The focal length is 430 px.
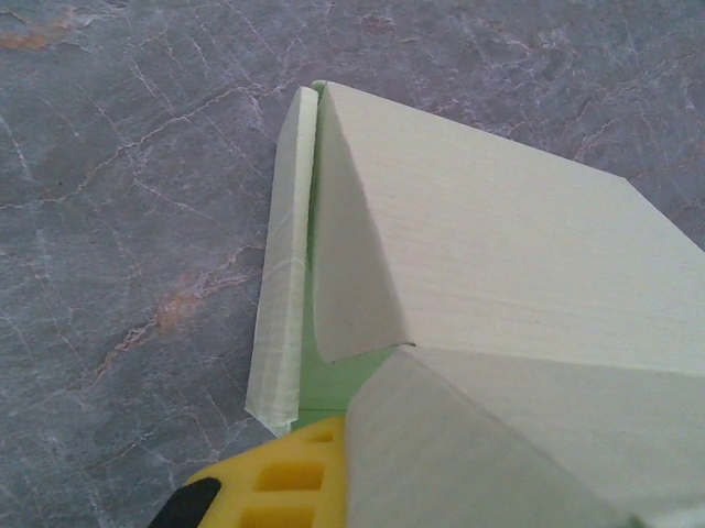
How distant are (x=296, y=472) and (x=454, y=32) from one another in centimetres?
22.2

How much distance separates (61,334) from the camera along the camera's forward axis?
0.131 metres

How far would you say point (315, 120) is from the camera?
128mm

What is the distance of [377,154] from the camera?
0.351 ft

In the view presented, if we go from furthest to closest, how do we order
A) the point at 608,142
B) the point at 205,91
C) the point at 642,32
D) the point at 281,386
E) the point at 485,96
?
the point at 642,32, the point at 608,142, the point at 485,96, the point at 205,91, the point at 281,386

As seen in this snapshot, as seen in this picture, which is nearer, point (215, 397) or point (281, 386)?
point (281, 386)

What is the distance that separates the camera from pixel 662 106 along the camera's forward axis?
0.282 metres

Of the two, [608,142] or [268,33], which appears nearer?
[268,33]

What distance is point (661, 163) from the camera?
27.1 cm

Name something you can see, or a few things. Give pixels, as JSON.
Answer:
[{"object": "card", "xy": [496, 254]}]

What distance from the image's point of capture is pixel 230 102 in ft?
0.540

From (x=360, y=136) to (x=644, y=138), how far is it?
24.5cm

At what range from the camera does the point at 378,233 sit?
84mm

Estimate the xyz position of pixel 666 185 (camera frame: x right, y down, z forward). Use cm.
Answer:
(20.0, -5.0, 26.9)

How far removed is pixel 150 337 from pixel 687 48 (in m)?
0.392

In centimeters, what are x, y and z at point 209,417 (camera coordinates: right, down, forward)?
(-4.6, 5.1, 14.3)

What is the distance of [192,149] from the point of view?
0.156m

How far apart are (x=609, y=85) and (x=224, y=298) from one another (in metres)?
0.262
